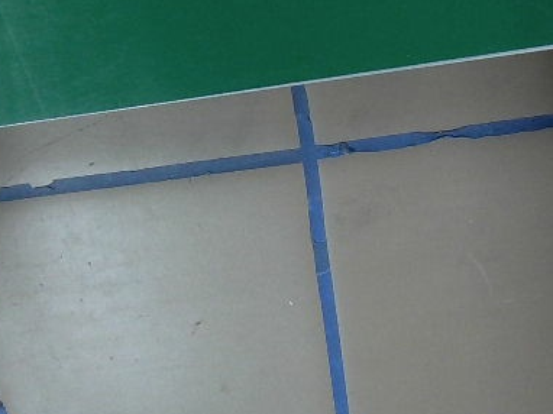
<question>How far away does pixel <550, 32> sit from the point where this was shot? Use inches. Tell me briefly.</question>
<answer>From the viewpoint of this photo, pixel <550, 32> is 14.3 in away.</answer>
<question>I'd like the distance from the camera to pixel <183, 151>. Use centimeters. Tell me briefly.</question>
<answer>Looking through the camera, pixel <183, 151> is about 46.3 cm away.</answer>
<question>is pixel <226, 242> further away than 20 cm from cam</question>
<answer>yes</answer>
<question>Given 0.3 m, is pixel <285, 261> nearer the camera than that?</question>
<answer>no</answer>
